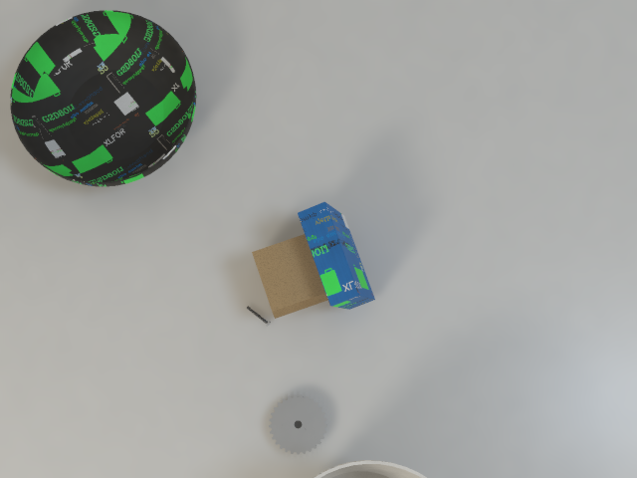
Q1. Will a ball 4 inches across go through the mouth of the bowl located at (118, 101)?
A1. Yes.

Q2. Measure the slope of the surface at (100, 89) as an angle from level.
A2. About 0°.

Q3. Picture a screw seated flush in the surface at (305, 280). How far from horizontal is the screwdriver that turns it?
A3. About 90°.

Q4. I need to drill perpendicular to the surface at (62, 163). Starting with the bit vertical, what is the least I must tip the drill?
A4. About 47°.

